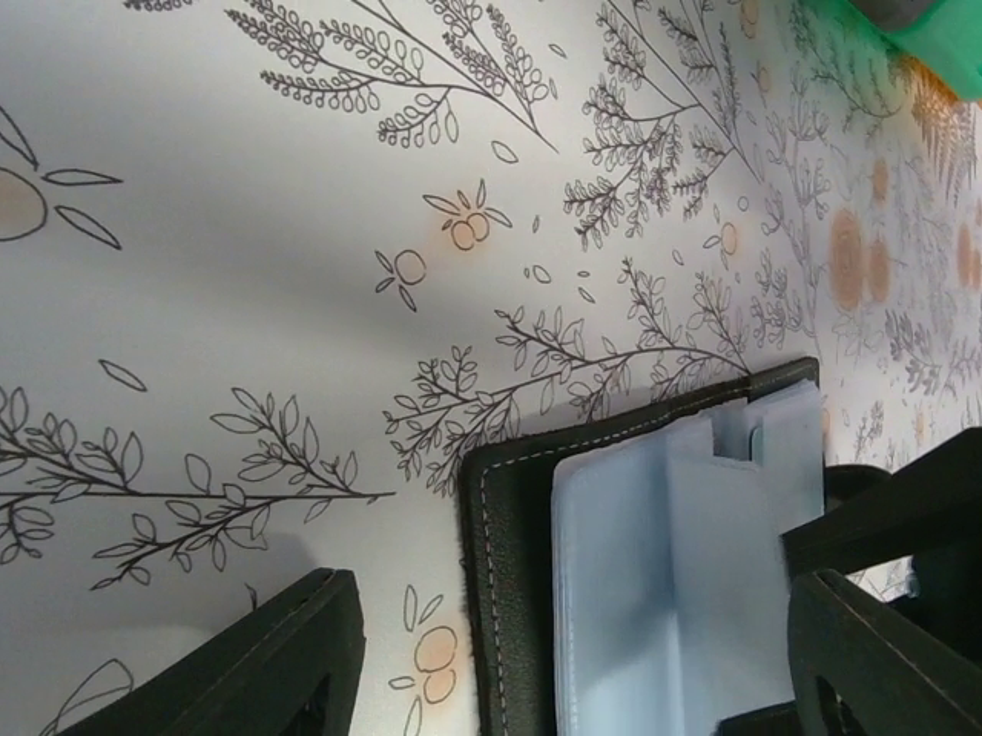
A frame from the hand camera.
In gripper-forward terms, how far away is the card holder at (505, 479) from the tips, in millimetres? The axial distance from the jaws to the card holder at (505, 479) is 29 mm.
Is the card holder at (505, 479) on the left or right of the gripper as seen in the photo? From the hand's current position, the card holder at (505, 479) is to the left.
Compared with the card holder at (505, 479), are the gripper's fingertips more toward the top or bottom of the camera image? The gripper's fingertips are closer to the bottom edge than the card holder at (505, 479).
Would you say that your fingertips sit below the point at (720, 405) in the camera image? Yes.
